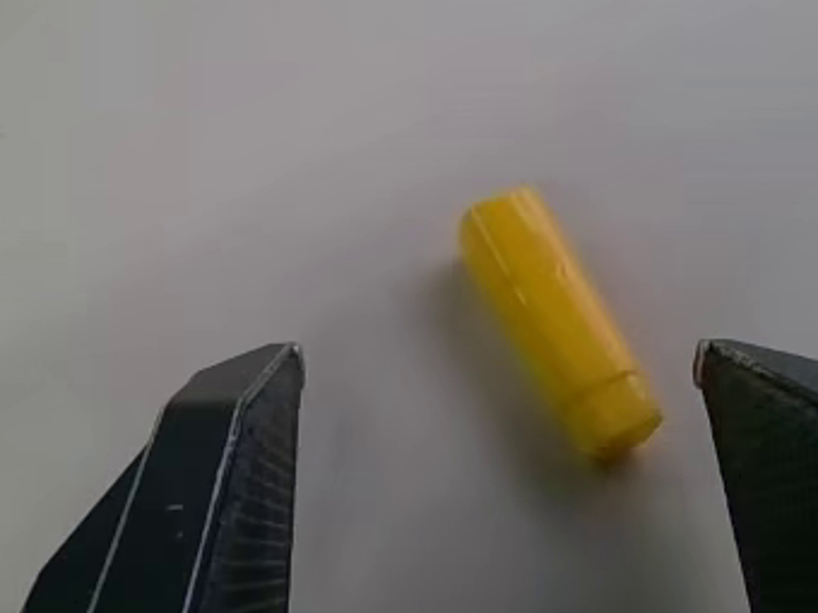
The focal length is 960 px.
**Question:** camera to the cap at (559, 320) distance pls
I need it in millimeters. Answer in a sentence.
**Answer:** The z-distance from the camera to the cap at (559, 320) is 113 mm.

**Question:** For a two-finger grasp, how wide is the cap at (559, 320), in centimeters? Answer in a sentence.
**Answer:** To fit around the cap at (559, 320), the fingers should spread 1.2 cm.

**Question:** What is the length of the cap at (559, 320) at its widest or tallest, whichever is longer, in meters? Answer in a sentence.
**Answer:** The overall length of the cap at (559, 320) works out to 0.036 m.

